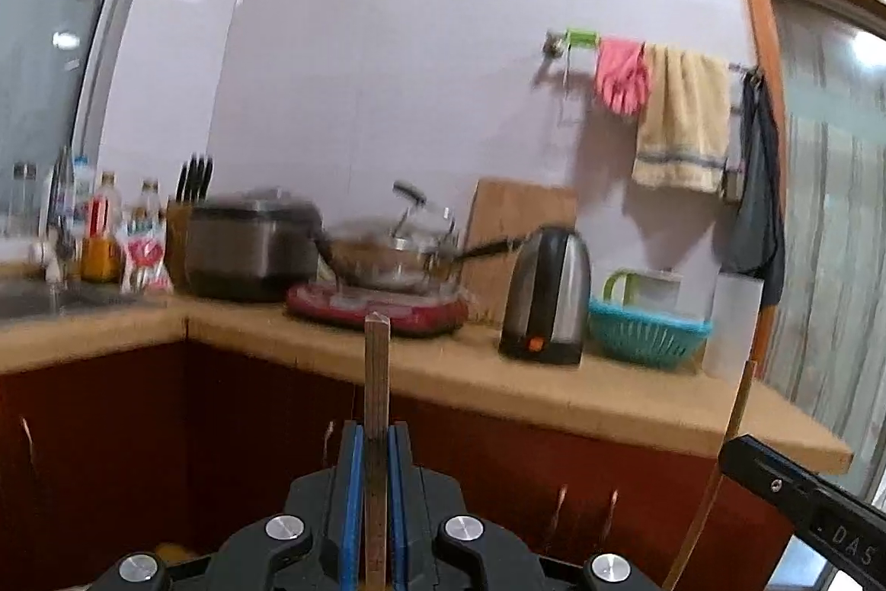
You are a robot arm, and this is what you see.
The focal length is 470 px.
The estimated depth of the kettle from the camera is 27 inches.
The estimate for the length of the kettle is 9 inches.
